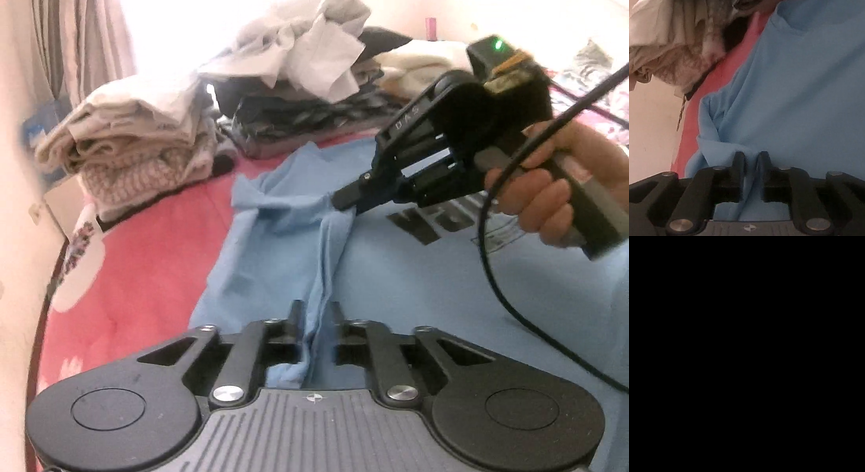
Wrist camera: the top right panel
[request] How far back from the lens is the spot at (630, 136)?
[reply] About 40.6 in
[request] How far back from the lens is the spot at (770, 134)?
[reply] About 6.9 in
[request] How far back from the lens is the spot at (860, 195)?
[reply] About 2.9 in
